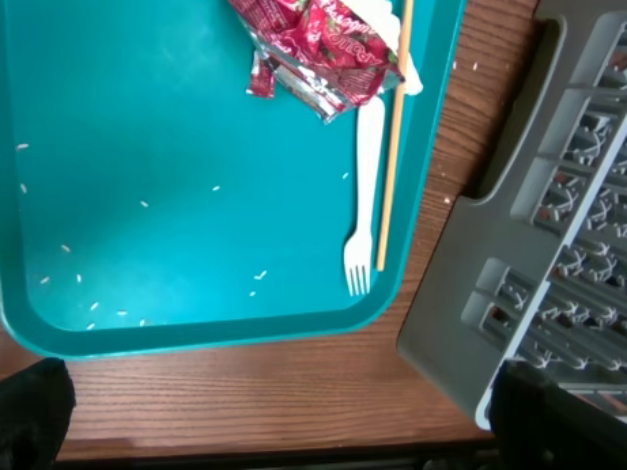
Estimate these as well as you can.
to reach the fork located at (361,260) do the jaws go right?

Yes.

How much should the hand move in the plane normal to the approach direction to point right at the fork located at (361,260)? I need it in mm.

65 to the right, then 115 down

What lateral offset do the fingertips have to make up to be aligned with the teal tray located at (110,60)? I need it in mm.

101 to the left

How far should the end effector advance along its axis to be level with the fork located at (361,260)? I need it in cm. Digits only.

24.8

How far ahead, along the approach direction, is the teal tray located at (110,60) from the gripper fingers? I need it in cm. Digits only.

20.4

